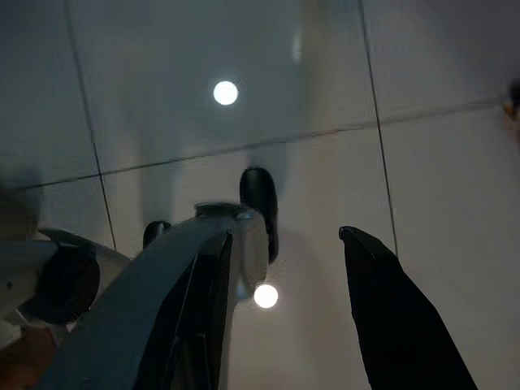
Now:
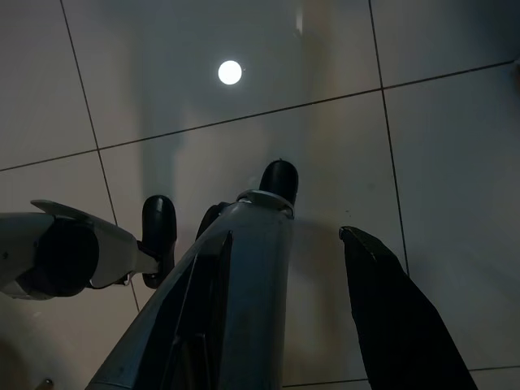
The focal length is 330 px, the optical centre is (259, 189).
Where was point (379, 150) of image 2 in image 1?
[376, 178]
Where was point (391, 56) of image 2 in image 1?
[385, 88]
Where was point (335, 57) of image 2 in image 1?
[331, 89]
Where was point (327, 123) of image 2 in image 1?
[325, 152]
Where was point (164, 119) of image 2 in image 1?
[165, 147]
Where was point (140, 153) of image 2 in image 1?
[140, 180]
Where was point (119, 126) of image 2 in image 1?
[120, 153]
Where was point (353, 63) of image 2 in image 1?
[349, 95]
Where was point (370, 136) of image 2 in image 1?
[367, 165]
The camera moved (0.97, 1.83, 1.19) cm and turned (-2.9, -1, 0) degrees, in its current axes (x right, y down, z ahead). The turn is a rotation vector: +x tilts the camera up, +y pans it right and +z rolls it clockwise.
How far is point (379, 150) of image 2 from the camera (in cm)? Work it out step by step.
In image 1: (376, 178)
Lens distortion: small
Corrected for the turn = (376, 178) rotated by (2.9, 1, 0) degrees = (383, 161)
Shift in y = 161 - 150 = 11 px
Pixels from centre = 161 - 189 = -28 px
Depth = (focal length * move down - pixels from centre * move ahead) / shift = (330 * 1.83 - (-28) * 1.19) / 11 = (603.9 - (-33.32)) / 11 = 637.22 / 11 = 57.9 cm
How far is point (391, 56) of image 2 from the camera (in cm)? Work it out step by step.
In image 1: (385, 88)
Lens distortion: small
Corrected for the turn = (385, 88) rotated by (2.9, 1, 0) degrees = (394, 69)
Shift in y = 69 - 56 = 13 px
Pixels from centre = 69 - 189 = -120 px
Depth = (focal length * move down - pixels from centre * move ahead) / shift = (330 * 1.83 - (-120) * 1.19) / 13 = (603.9 - (-142.8)) / 13 = 746.7 / 13 = 57.4 cm
